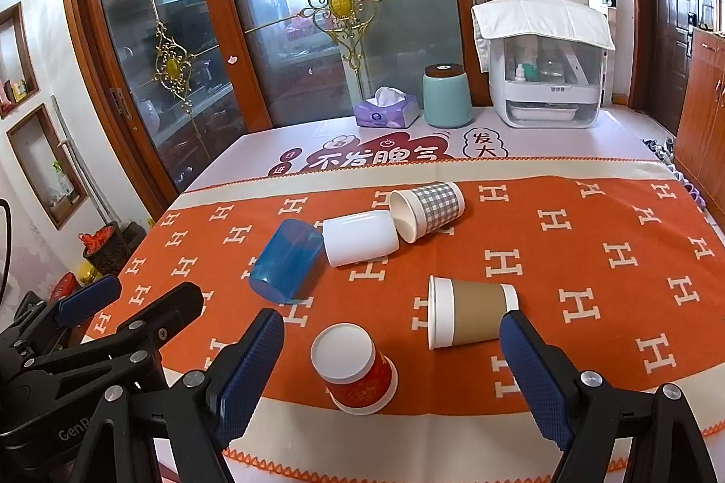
Q1. If this photo were converted to a disparity image with closer points shown lighter, which would be lighter, the red paper cup at [359, 377] or the blue plastic cup at [285, 261]?
A1. the red paper cup

Q2. With equal real widths, which would appear narrower in the image: the red paper cup at [359, 377] or the white cup at [365, 236]?
A2. the white cup

